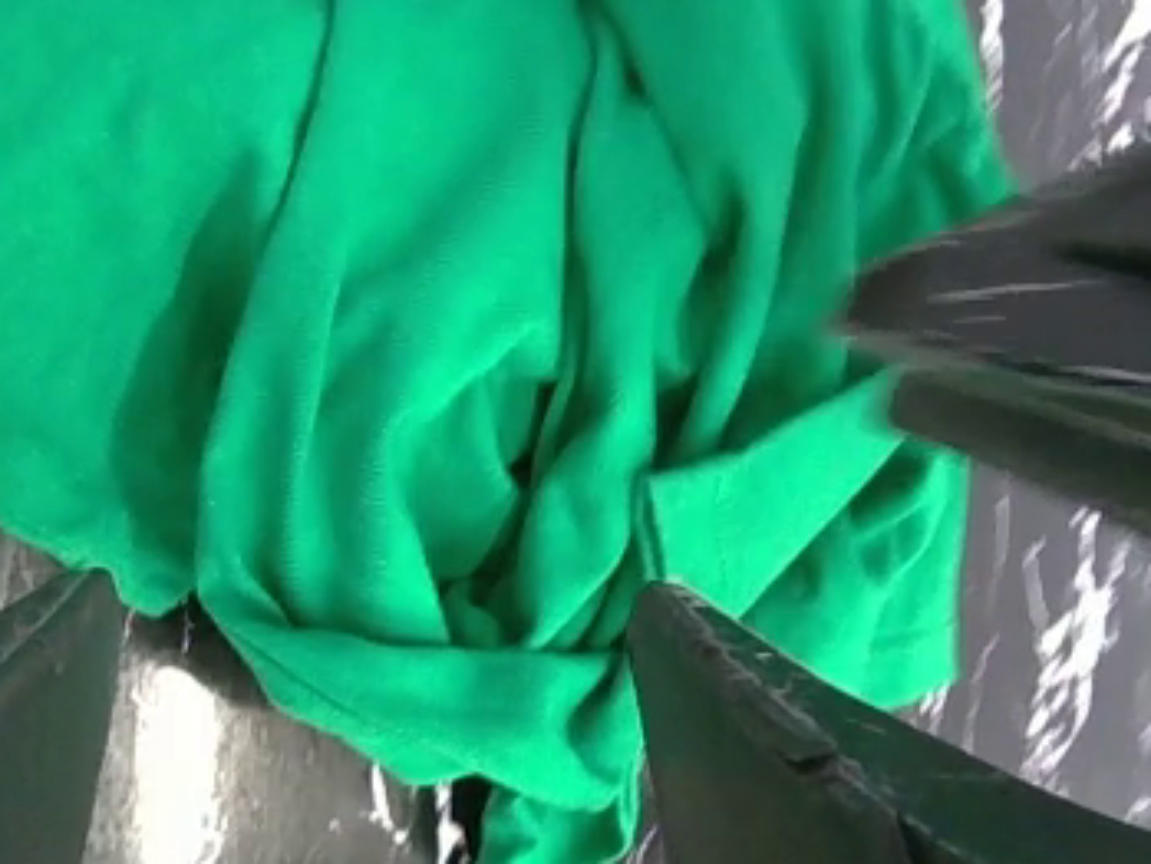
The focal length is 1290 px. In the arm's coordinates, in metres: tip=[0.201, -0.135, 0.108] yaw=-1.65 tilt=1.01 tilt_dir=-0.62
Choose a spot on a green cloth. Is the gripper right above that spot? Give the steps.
Green cloth: pixel (367, 291)
Where the gripper would land: (53, 545)
Gap right in the picture ≈ 0.044 m
Gap up in the picture ≈ 0.043 m
Picture right, in the arm's axes = (cos(yaw), sin(yaw)) = (cos(-1.65), sin(-1.65)) = (-0.079, -0.997)
Picture up, in the arm's axes = (-sin(yaw), cos(yaw)) = (0.997, -0.079)
Move = gap right × picture right + gap up × picture up = 0.044 × (-0.079, -0.997) + 0.043 × (0.997, -0.079) = (0.039, -0.047) m
Target = tip + move = (0.201, -0.135) + (0.039, -0.047) = (0.240, -0.182) m
Length of the move = √(0.039² + (-0.047)²) = 0.061 m
Lined up (within 0.02 m)? 0.061 ≥ 0.02, so no
